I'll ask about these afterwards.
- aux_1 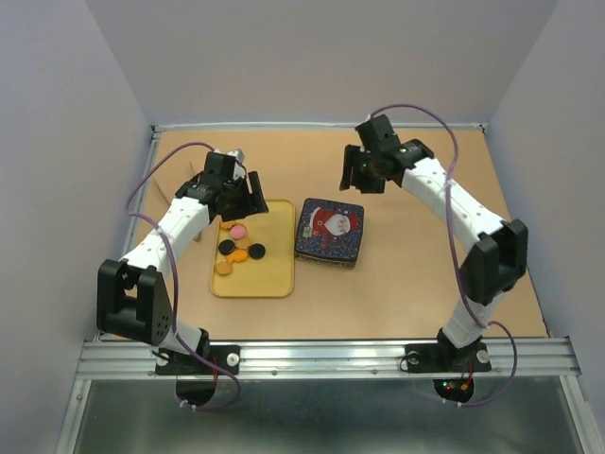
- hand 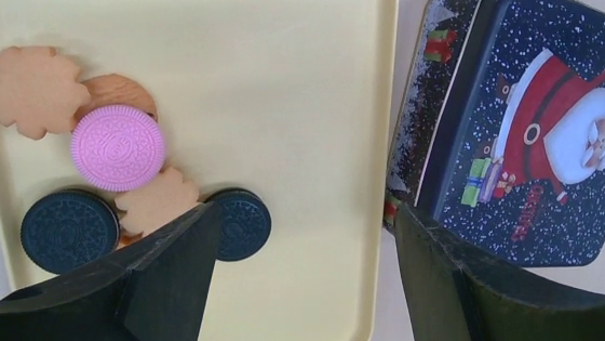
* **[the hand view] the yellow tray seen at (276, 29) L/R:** left
